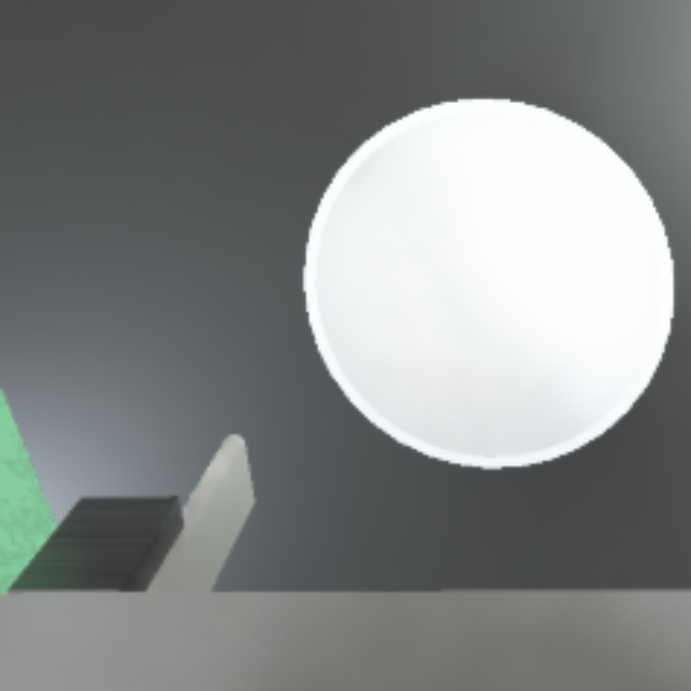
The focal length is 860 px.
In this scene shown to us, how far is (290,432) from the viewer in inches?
11.32

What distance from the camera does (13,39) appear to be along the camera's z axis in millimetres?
285

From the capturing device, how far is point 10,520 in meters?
1.178

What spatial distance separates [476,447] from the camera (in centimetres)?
23.9

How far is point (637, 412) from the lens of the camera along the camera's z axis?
9.75 inches

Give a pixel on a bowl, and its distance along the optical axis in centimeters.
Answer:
[488, 284], 24.9 centimeters

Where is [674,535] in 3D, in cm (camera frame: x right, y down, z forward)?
(10.0, 5.9, 25.3)

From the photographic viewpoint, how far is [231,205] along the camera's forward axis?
27.5 cm

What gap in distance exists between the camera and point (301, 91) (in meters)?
0.258

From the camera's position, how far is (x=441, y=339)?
0.258m
